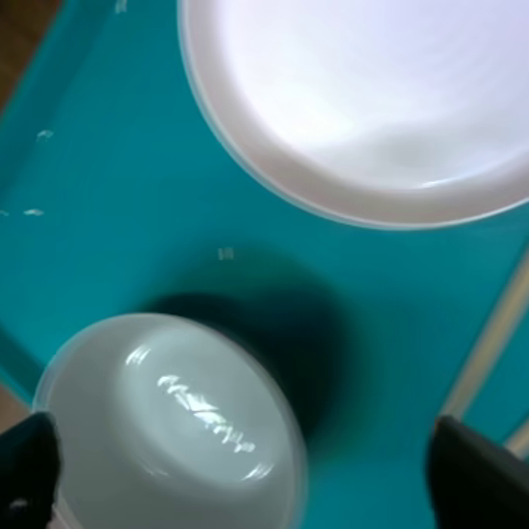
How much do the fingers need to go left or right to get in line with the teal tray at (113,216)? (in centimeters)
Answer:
left by 6.7 cm
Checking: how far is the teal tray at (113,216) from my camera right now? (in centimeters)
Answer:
24.6 cm
